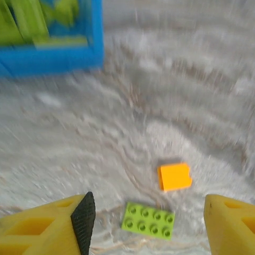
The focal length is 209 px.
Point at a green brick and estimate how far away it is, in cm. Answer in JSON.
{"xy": [148, 220], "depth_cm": 25.4}
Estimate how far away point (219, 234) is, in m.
0.074
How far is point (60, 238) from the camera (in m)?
0.061
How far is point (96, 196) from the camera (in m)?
0.256
